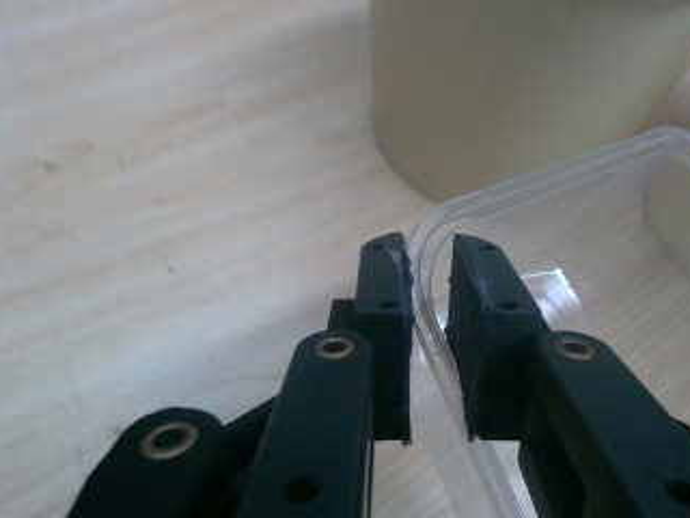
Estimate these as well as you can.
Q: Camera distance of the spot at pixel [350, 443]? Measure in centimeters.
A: 5.4 cm.
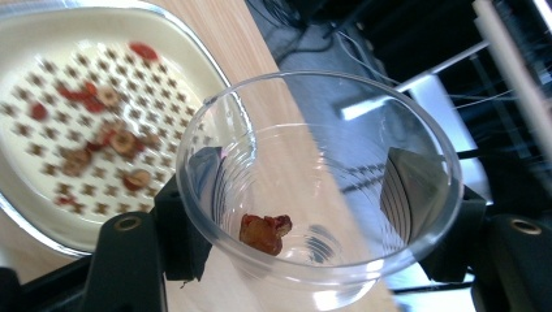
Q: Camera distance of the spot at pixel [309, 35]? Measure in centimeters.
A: 165.8 cm.
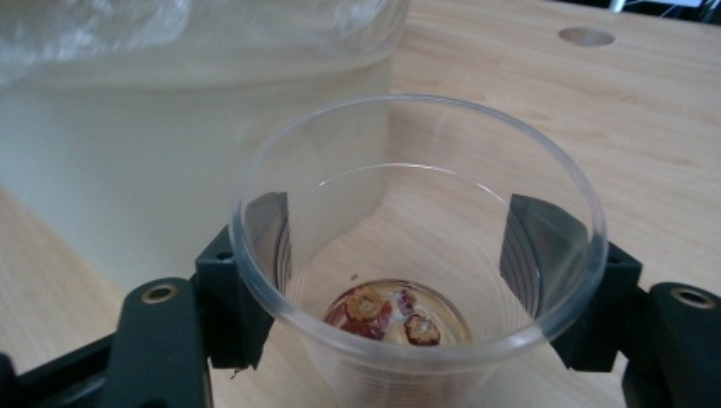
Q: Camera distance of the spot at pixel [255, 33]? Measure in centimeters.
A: 10.1 cm.
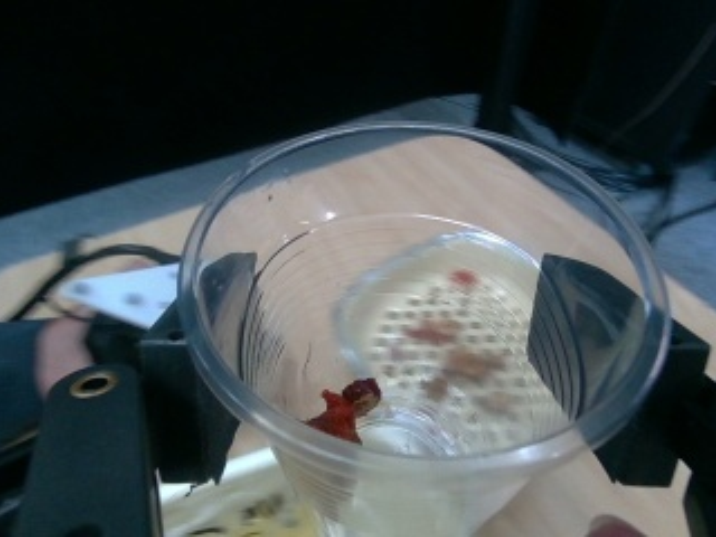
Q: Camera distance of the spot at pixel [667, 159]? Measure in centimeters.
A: 149.1 cm.
